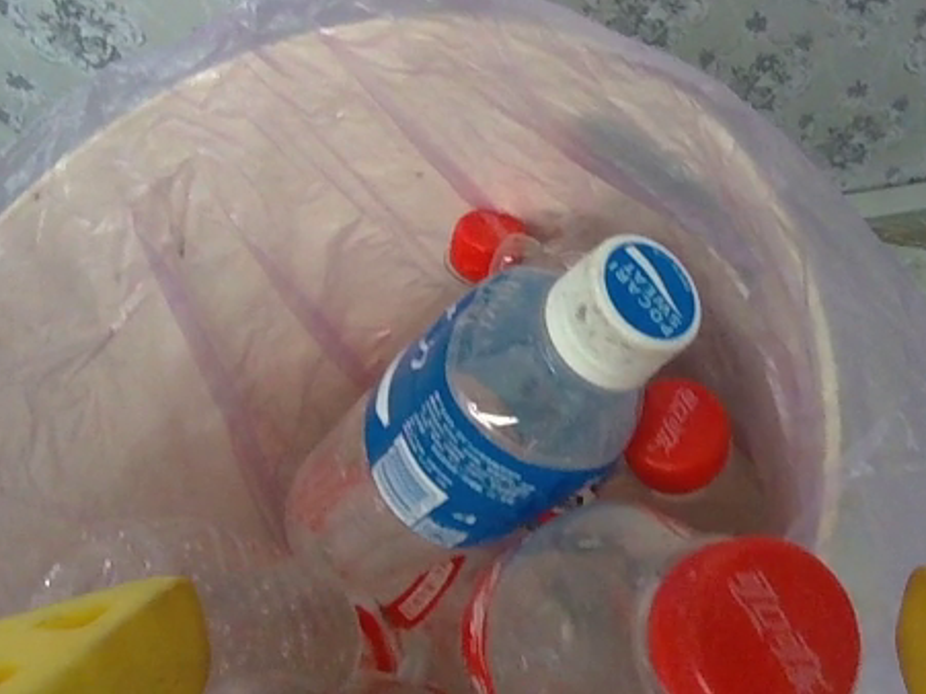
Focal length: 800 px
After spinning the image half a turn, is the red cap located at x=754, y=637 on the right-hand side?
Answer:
No
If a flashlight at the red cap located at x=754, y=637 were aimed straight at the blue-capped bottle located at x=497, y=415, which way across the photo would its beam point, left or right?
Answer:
Left
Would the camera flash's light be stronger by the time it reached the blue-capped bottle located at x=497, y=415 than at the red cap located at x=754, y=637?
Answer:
No
